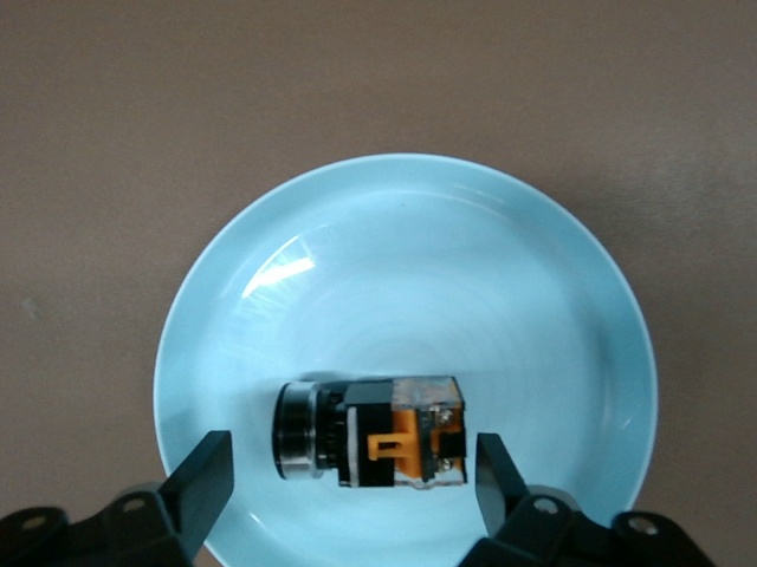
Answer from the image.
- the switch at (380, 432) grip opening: 37 millimetres
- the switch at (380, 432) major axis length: 66 millimetres
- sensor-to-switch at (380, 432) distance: 151 millimetres
